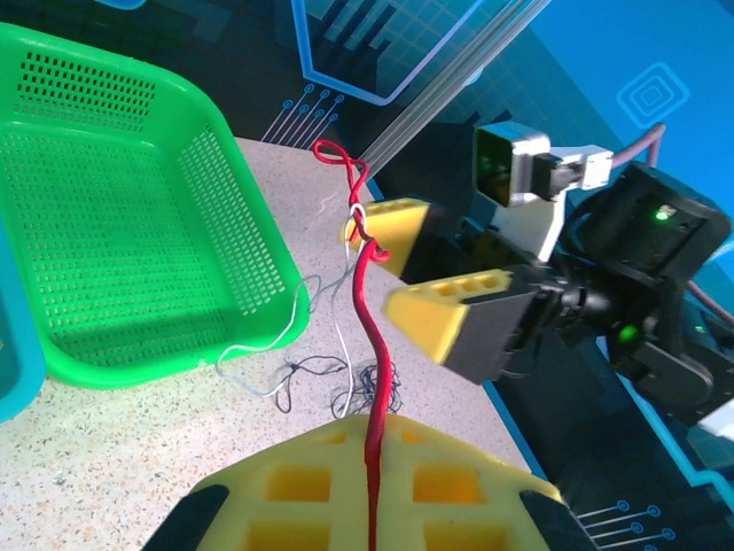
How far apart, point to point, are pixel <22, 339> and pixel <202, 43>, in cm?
About 43.2 cm
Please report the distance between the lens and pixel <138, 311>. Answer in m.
About 0.451 m
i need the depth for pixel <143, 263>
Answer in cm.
About 48.4 cm
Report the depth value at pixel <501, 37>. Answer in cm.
About 77.5 cm
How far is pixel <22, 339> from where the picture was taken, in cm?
About 27.9 cm
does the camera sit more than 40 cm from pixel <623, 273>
Nope
